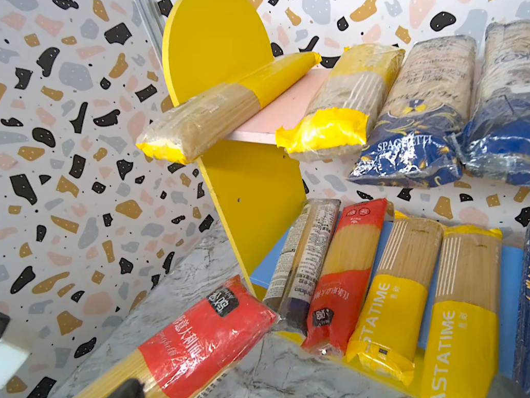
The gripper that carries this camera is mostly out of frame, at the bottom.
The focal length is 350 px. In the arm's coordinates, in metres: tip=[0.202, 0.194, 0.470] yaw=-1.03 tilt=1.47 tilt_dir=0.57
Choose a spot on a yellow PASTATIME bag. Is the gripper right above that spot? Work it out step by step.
Yellow PASTATIME bag: pixel (387, 330)
Spot straight below the gripper: below the image
Error right in the image ≈ 0.035 m
Error up in the image ≈ 0.223 m
Image right, in the arm's axes = (cos(yaw), sin(yaw)) = (cos(-1.03), sin(-1.03)) = (0.515, -0.857)
Image up, in the arm's axes = (-sin(yaw), cos(yaw)) = (0.857, 0.515)
Move = error right × image right + error up × image up = 0.035 × (0.515, -0.857) + 0.223 × (0.857, 0.515) = (0.209, 0.085) m
Target = tip + move = (0.202, 0.194) + (0.209, 0.085) = (0.411, 0.279) m
Distance to move = √(0.209² + 0.085²) = 0.226 m
Lined up (within 0.02 m)? 0.226 ≥ 0.02, so no
